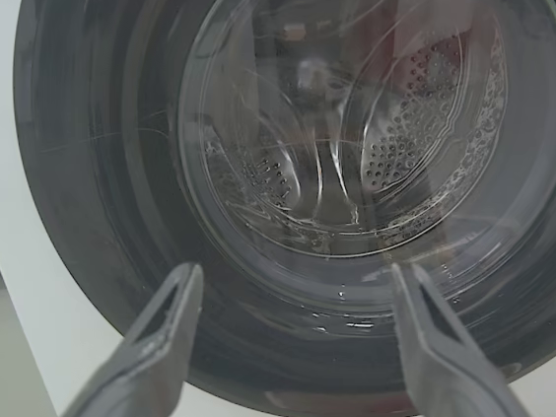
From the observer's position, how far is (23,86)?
1.006 feet

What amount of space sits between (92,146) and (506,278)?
34.0cm

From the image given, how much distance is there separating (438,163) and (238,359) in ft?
0.75

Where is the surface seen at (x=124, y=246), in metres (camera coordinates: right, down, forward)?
(-0.111, 0.028, 0.350)

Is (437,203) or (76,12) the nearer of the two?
(76,12)

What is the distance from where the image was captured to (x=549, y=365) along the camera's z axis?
0.46 meters

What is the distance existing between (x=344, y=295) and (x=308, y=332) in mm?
45

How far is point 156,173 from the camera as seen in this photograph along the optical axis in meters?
0.34

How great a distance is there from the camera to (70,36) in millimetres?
293

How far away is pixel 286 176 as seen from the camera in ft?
1.27

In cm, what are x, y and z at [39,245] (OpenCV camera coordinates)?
(-17.7, 2.8, 35.9)

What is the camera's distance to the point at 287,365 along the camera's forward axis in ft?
1.28

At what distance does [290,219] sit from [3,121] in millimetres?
214

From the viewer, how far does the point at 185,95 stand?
0.33 m

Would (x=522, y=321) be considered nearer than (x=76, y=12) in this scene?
No

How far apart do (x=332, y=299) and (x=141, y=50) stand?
235 mm

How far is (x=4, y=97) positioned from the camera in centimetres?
31.8

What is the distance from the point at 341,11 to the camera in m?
0.33

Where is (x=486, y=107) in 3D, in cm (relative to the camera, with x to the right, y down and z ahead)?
(16.0, -7.7, 37.2)

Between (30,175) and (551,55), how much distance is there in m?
0.37
